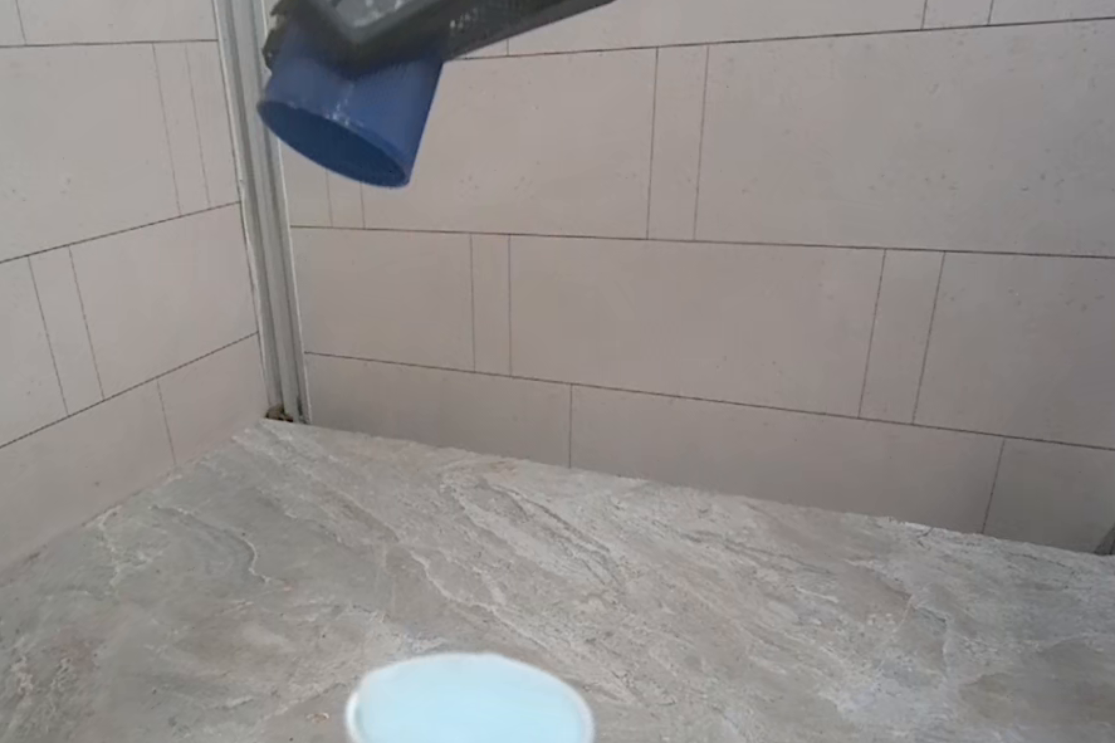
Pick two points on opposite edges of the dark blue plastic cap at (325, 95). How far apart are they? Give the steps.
Actual span ≈ 2.7 cm
Edge pixels: (265, 77), (425, 126)
Apparent span = sqrt((425 - 265)^2 + (126 - 77)^2) = 167 px
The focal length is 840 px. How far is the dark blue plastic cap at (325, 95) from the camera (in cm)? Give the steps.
Depth = focal length * actual span / apparent span = 840 * 2.7 / 167 = 13.6 cm
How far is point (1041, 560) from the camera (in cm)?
55.2
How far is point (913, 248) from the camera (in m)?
0.601
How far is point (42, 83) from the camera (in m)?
0.625
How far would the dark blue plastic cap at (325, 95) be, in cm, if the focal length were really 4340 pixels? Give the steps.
Depth = focal length * actual span / apparent span = 4340 * 2.7 / 167 = 70.2 cm
